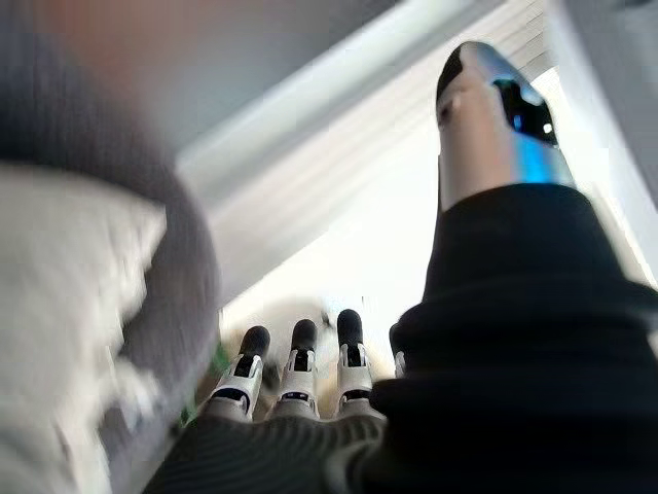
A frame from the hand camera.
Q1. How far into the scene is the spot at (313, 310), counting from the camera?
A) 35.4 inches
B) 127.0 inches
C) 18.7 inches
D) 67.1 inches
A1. D) 67.1 inches

